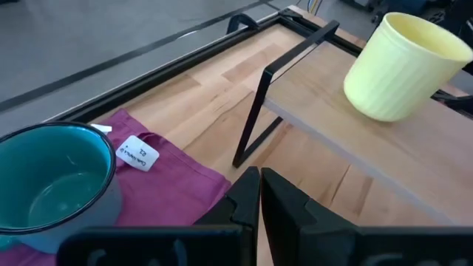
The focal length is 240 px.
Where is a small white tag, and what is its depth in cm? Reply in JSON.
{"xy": [135, 151], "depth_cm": 34.9}
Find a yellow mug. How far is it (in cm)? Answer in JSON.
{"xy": [412, 56], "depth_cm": 21.4}
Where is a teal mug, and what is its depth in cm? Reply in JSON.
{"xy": [61, 193], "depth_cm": 30.2}
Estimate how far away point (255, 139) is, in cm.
43.8
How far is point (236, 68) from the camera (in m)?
0.557
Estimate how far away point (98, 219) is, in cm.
25.3
